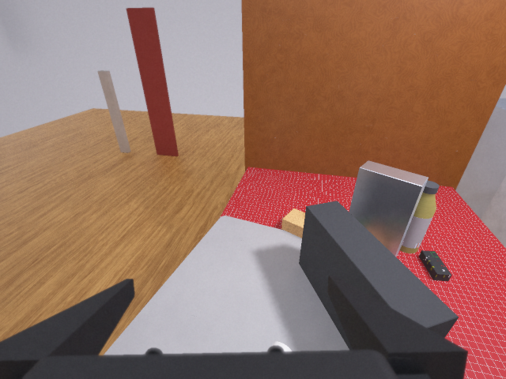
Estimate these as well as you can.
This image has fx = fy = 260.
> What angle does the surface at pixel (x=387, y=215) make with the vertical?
0°
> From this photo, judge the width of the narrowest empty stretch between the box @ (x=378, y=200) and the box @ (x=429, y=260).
0.040 metres
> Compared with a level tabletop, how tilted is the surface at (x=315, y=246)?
90°
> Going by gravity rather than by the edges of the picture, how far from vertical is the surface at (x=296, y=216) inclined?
90°
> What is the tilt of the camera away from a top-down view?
59°
